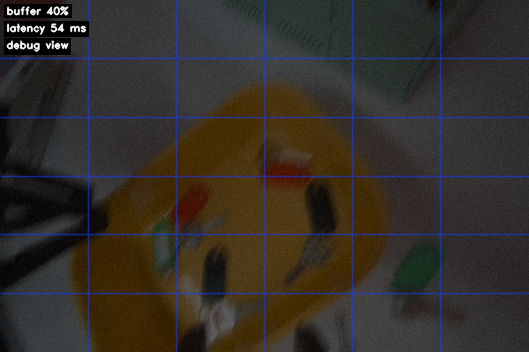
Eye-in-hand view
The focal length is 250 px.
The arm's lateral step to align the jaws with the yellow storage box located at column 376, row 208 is 0.082 m to the right.
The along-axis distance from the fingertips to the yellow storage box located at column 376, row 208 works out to 0.092 m.
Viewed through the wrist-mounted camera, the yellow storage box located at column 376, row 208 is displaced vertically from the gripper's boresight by 0.004 m up.
